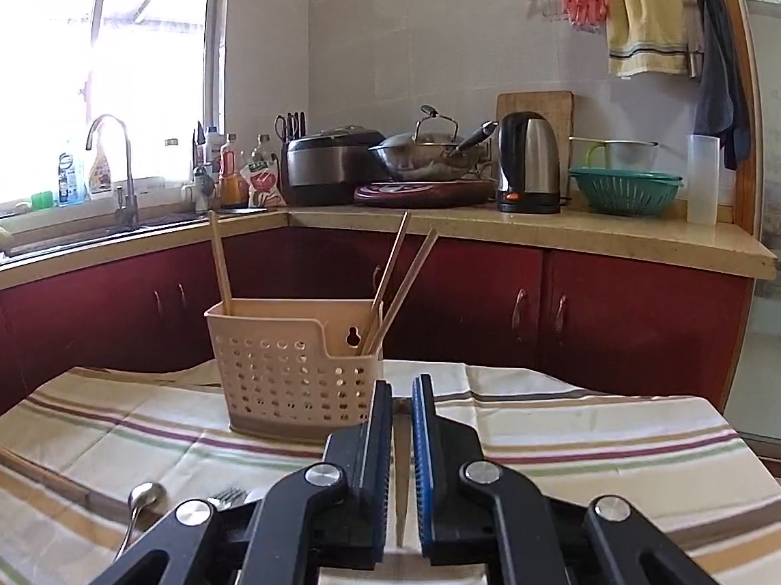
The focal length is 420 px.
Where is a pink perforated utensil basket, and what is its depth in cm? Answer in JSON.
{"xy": [293, 375], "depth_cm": 40.5}
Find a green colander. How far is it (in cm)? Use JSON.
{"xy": [626, 193], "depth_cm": 82.7}
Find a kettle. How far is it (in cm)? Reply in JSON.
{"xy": [528, 187], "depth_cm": 84.7}
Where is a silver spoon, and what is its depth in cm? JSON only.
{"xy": [145, 495], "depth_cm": 30.7}
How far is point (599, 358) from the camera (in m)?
0.68
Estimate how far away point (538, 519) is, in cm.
6.4
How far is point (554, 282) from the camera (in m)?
0.70
